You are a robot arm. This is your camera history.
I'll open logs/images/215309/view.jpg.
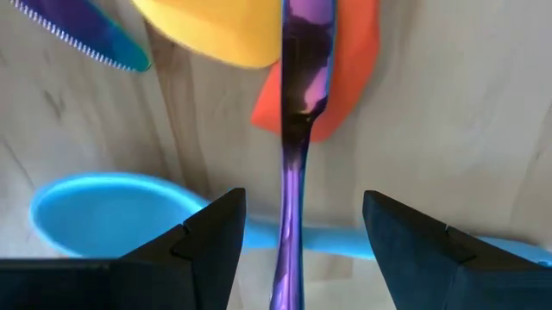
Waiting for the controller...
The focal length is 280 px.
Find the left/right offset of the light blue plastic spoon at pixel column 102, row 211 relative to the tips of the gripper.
98 mm to the left
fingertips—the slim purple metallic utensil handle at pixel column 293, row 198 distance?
16 mm
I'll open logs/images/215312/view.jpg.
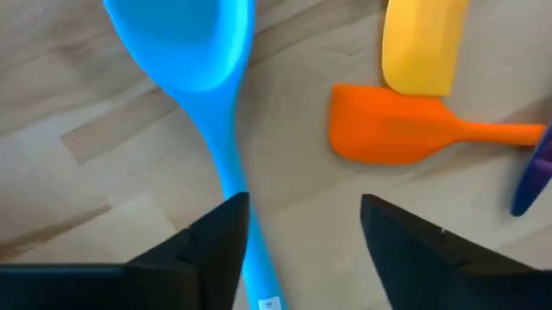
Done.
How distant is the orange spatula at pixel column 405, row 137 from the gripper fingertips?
72 mm
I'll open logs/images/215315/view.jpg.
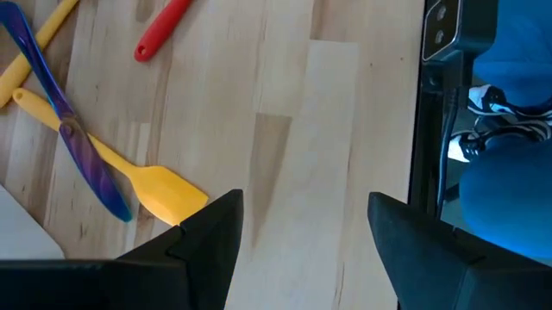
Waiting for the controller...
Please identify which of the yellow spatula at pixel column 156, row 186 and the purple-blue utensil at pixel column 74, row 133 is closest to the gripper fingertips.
the yellow spatula
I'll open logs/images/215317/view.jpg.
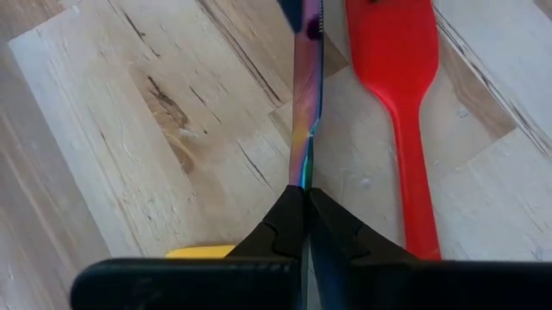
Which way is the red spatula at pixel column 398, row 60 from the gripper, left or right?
right
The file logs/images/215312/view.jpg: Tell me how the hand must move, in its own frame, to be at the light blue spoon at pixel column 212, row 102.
39 mm to the left, 36 mm up and 26 mm forward
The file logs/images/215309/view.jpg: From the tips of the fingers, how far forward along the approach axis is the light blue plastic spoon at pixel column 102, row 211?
24 mm
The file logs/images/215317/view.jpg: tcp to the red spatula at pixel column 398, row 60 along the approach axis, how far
32 mm
